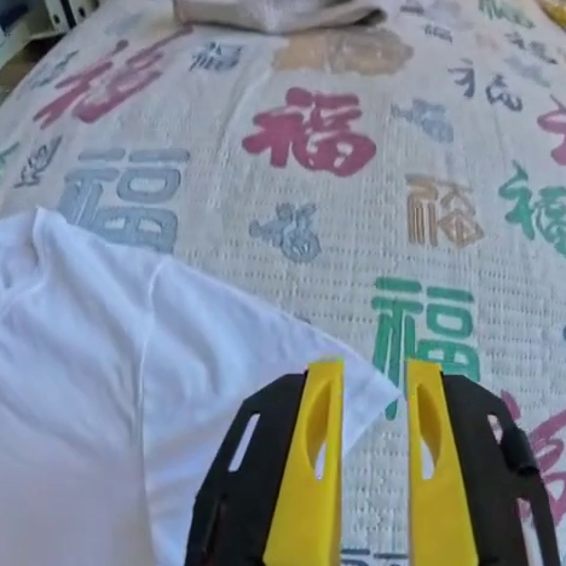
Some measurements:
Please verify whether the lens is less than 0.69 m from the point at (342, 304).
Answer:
yes
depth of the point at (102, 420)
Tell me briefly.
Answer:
It's about 0.258 m away.
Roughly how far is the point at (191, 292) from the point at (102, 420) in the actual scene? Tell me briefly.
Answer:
The distance is about 0.133 m.
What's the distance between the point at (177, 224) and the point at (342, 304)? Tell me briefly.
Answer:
The distance is about 0.180 m.
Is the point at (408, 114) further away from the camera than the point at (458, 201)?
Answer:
yes
